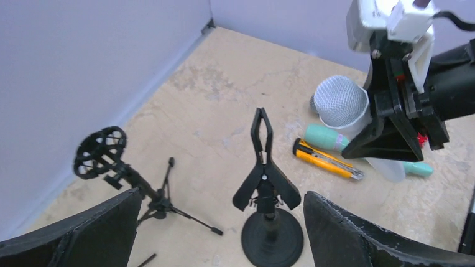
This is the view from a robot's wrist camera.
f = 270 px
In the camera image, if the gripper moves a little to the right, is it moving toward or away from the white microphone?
toward
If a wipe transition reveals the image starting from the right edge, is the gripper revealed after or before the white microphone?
after
